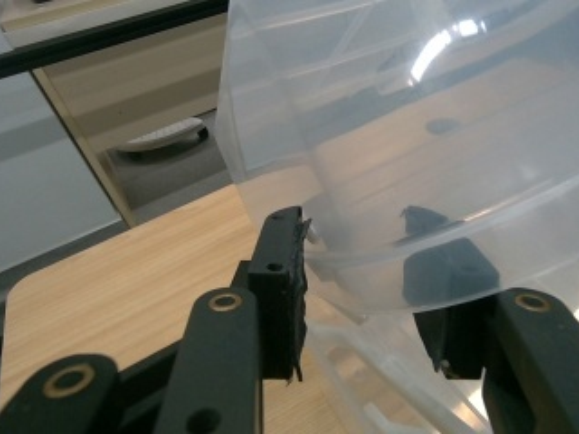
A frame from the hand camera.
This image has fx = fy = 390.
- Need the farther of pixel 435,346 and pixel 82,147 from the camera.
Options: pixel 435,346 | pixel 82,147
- pixel 82,147
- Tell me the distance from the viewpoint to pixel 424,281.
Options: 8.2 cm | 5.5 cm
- 8.2 cm
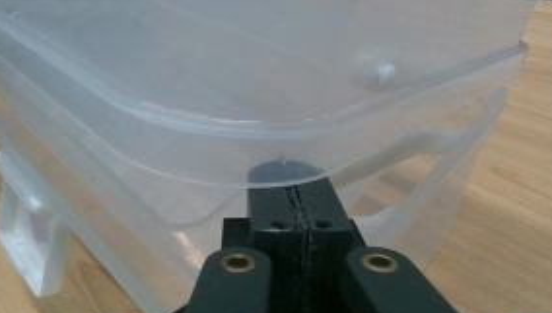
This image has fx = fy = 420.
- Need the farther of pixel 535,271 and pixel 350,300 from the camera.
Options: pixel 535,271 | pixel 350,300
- pixel 535,271
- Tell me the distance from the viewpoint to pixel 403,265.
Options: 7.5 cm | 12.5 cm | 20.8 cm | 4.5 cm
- 7.5 cm
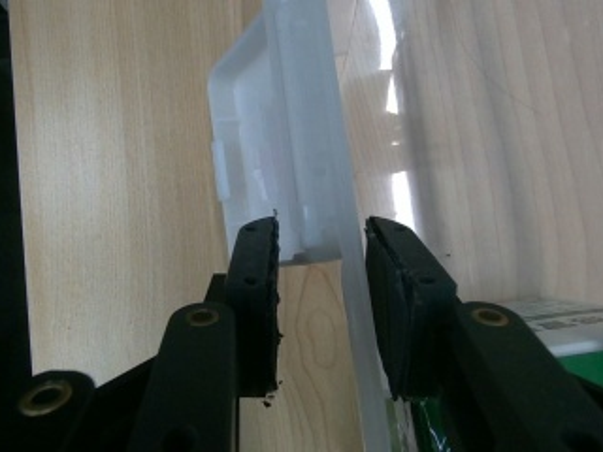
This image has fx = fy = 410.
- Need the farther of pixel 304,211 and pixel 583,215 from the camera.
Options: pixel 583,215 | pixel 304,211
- pixel 583,215
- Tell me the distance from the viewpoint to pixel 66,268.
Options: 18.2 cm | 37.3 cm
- 18.2 cm
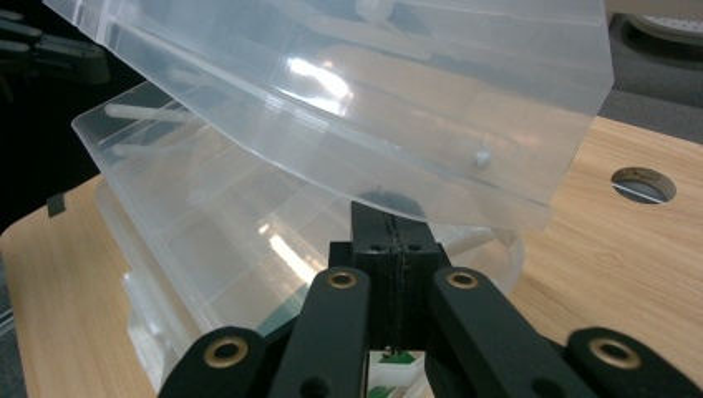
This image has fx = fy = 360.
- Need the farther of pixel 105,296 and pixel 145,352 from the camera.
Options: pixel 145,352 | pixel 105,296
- pixel 105,296
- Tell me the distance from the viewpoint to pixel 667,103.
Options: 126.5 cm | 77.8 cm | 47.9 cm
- 126.5 cm
